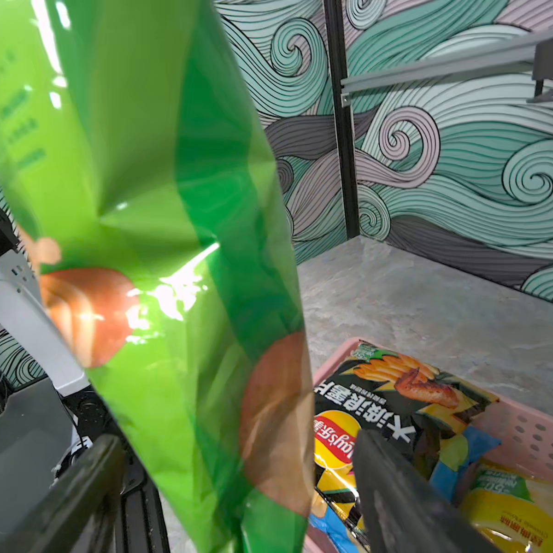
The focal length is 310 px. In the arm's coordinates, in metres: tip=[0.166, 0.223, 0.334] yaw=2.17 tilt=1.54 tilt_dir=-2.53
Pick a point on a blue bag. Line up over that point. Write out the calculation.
Blue bag: pixel (461, 451)
Spot straight below the gripper: (233, 450)
Offset right in the picture ≈ 0.173 m
Offset up in the picture ≈ 0.151 m
Picture right, in the arm's axes = (cos(yaw), sin(yaw)) = (cos(2.17), sin(2.17)) = (-0.564, 0.826)
Picture up, in the arm's axes = (-sin(yaw), cos(yaw)) = (-0.826, -0.564)
Move = offset right × picture right + offset up × picture up = 0.173 × (-0.564, 0.826) + 0.151 × (-0.826, -0.564) = (-0.222, 0.058) m
Target = tip + move = (0.166, 0.223) + (-0.222, 0.058) = (-0.056, 0.281) m
Distance to move = √((-0.222)² + 0.058²) = 0.229 m
Lined up already (within 0.02 m)? 0.229 ≥ 0.02, so no
